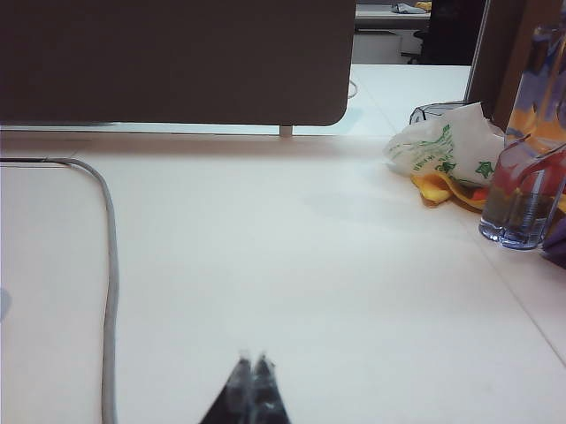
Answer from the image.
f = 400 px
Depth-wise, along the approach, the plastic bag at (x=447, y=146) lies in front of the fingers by 0.375 meters.
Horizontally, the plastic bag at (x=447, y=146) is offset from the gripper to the right.
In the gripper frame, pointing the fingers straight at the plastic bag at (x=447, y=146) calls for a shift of 0.183 meters to the right and 0.097 meters down.
